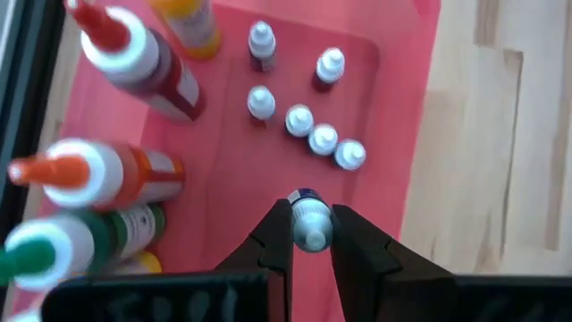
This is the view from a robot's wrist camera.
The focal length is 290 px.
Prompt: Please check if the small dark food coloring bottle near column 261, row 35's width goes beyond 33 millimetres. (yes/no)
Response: no

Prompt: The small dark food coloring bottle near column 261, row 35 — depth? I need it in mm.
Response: around 176 millimetres

